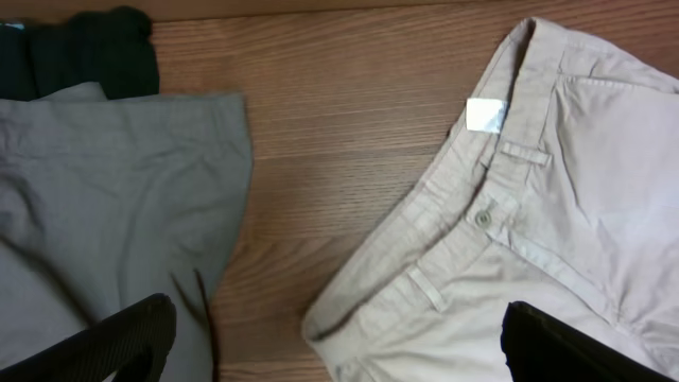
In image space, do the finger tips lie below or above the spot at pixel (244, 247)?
below
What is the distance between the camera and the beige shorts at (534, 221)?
35 centimeters
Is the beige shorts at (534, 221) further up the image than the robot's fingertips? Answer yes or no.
yes
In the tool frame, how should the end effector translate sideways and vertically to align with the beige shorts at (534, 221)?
20 centimeters right, then 11 centimeters down
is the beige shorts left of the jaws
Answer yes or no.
no
